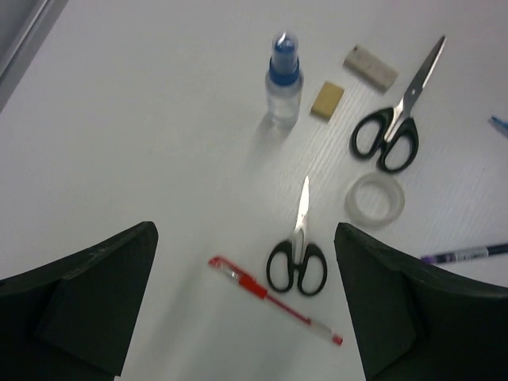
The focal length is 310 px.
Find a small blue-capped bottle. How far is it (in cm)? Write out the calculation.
Position in the image: (284, 77)
Edges: (265, 78), (302, 78)
Span in pixels = 302 - 265 = 37 px
Actual span ≈ 2.9 cm
Distance = focal length × actual span / span in pixels = 310 × 2.9 / 37 = 24.3 cm
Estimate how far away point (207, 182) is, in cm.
32.3
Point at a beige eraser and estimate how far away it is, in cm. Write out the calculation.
Position in the image: (330, 94)
Edges: (319, 116), (335, 85)
Span in pixels = √((335 - 319)² + (116 - 85)²) = 35 px
Actual span ≈ 3.5 cm
Distance = focal length × actual span / span in pixels = 310 × 3.5 / 35 = 31.0 cm
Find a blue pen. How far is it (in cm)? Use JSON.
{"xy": [475, 253], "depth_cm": 28.7}
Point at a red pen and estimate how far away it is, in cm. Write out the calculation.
Position in the image: (246, 281)
Edges: (212, 258), (340, 344)
Span in pixels = √((340 - 212)² + (344 - 258)²) = 154 px
Actual span ≈ 14.8 cm
Distance = focal length × actual span / span in pixels = 310 × 14.8 / 154 = 29.8 cm
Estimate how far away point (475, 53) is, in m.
0.313
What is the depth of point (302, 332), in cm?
29.8
